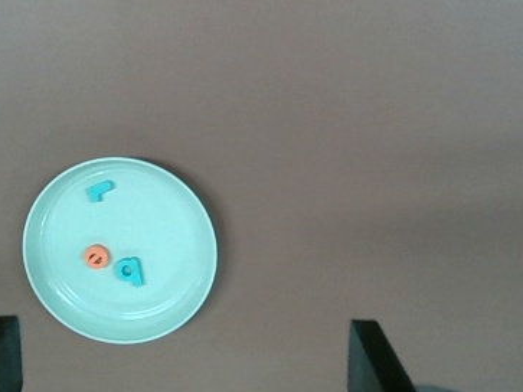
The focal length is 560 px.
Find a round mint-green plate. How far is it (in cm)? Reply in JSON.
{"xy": [147, 219], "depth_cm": 57.8}
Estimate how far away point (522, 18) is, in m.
0.545
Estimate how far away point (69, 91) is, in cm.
56.6
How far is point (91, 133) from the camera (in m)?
0.572
